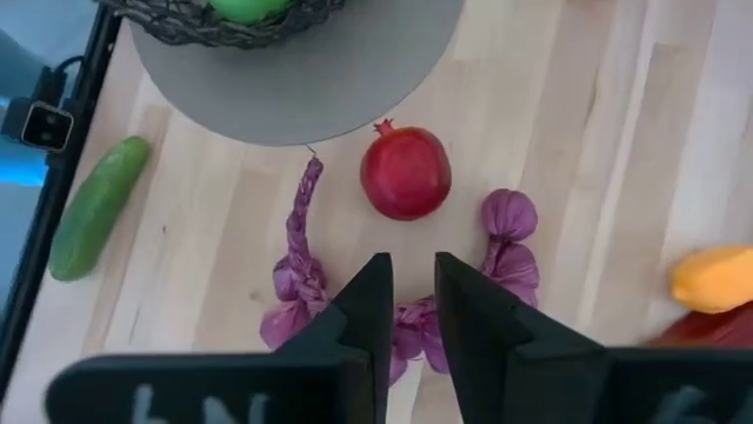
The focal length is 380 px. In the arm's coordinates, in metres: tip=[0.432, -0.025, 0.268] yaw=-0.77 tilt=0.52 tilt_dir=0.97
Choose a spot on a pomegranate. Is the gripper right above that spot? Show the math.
Pomegranate: pixel (406, 176)
Where the gripper would land: (414, 269)
Error right in the image ≈ -0.006 m
Error up in the image ≈ 0.075 m
Image right, in the arm's axes = (cos(yaw), sin(yaw)) = (cos(-0.77), sin(-0.77)) = (0.718, -0.696)
Image up, in the arm's axes = (-sin(yaw), cos(yaw)) = (0.696, 0.718)
Move = error right * image right + error up * image up = -0.006 * (0.718, -0.696) + 0.075 * (0.696, 0.718) = (0.048, 0.058) m
Target = tip + move = (0.432, -0.025) + (0.048, 0.058) = (0.480, 0.033) m
Length of the move = sqrt(0.048^2 + 0.058^2) = 0.075 m
Lined up (within 0.02 m)? 0.075 >= 0.02, so no
